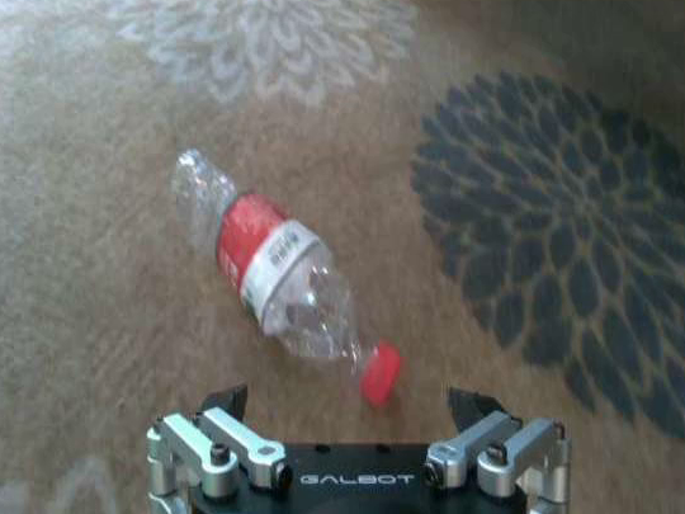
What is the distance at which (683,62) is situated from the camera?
653mm

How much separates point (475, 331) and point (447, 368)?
40mm

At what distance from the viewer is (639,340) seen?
0.373 metres

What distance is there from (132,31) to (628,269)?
0.585 metres

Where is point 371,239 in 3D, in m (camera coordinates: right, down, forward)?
(0.026, -0.012, 0.387)

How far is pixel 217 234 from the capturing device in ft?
0.952

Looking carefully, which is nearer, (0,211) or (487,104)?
(0,211)

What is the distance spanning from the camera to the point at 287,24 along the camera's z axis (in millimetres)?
557

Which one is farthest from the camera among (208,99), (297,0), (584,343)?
(297,0)

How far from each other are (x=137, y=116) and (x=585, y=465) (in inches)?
18.29

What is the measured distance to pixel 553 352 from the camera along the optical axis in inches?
13.93

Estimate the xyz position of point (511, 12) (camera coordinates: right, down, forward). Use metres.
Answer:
(0.268, -0.291, 0.670)

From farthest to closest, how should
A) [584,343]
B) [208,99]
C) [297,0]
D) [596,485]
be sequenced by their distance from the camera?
[297,0], [208,99], [584,343], [596,485]

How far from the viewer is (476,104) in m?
0.523

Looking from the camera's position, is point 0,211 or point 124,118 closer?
point 0,211

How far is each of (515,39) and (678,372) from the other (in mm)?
409

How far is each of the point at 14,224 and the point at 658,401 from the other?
1.774 ft

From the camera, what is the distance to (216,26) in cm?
53.2

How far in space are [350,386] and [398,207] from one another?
0.520ft

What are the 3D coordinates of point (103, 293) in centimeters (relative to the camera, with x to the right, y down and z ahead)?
(-18.7, 2.2, 31.3)

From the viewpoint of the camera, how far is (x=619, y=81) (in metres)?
0.599

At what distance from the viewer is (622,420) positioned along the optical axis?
331 millimetres

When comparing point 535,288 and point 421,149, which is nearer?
point 535,288
